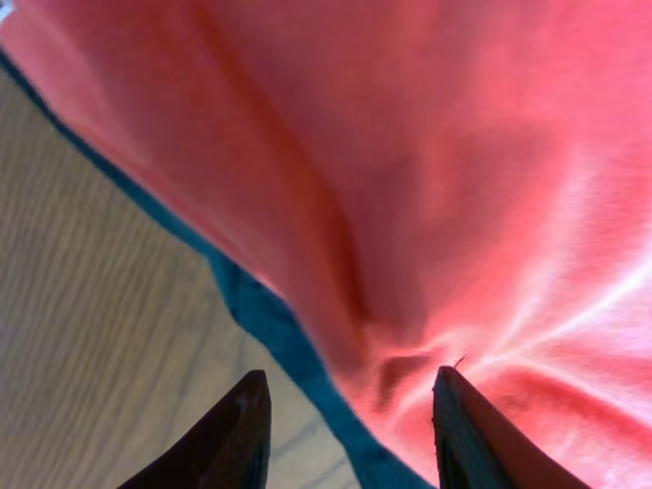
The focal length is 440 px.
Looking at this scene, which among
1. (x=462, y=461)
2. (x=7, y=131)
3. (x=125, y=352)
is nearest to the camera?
(x=462, y=461)

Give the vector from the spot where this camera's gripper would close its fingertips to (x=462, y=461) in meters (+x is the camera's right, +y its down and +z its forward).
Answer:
(0.020, 0.006, -0.015)

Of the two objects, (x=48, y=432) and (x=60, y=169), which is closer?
(x=60, y=169)

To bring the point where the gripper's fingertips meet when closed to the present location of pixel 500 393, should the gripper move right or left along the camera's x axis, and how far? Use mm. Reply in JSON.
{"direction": "right", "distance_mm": 58}

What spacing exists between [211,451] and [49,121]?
0.539 feet

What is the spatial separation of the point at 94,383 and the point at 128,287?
0.057m

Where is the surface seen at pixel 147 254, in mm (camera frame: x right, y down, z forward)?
(-75, 4, 190)

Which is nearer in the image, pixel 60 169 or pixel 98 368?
pixel 60 169

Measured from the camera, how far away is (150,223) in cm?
18.5

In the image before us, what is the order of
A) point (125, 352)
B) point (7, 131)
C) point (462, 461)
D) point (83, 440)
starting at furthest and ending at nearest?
1. point (83, 440)
2. point (125, 352)
3. point (7, 131)
4. point (462, 461)

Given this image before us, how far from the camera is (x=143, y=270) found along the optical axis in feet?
0.633

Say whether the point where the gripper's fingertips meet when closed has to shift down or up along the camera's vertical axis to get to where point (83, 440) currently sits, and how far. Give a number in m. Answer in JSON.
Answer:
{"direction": "down", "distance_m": 0.065}

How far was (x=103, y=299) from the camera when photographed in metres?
0.200

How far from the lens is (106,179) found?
18.2cm

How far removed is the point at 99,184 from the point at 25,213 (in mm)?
39

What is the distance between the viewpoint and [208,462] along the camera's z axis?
66mm

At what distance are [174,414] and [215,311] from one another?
0.062 metres

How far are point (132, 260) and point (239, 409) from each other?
0.132 m

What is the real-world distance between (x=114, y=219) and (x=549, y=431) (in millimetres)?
188

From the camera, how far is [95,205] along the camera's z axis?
0.611 feet

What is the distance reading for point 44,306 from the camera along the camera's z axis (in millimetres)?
206

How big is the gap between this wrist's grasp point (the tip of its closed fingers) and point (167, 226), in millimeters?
121

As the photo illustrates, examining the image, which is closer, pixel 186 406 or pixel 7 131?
pixel 7 131

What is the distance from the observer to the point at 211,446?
67 millimetres

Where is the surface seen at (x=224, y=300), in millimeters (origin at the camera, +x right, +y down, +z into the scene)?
(-43, 24, 192)

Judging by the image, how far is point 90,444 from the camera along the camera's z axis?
0.750 feet

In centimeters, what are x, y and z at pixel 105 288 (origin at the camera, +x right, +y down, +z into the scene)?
(-9.7, 1.9, 19.8)
